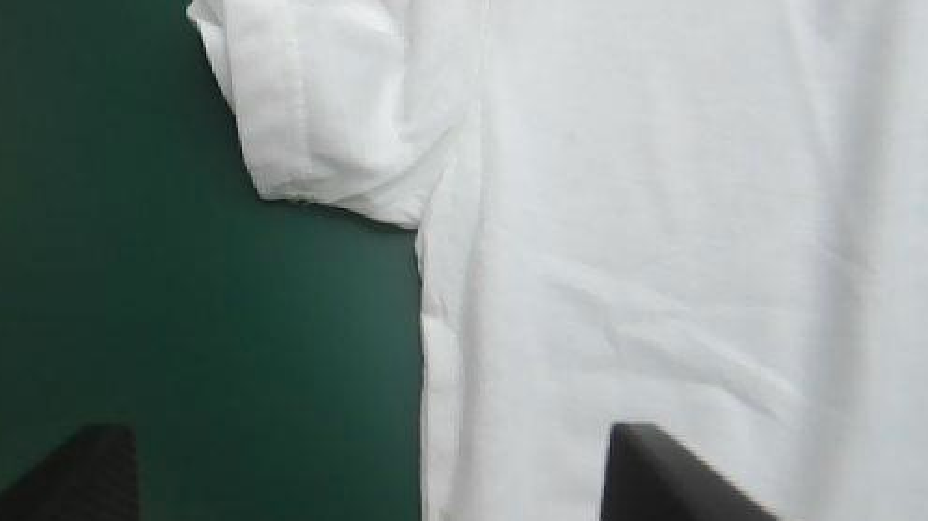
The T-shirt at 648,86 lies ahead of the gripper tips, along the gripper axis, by 22.6 centimeters.
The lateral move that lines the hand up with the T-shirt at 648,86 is 10.1 centimeters to the right.
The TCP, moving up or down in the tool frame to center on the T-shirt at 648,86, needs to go 0.9 centimeters up.
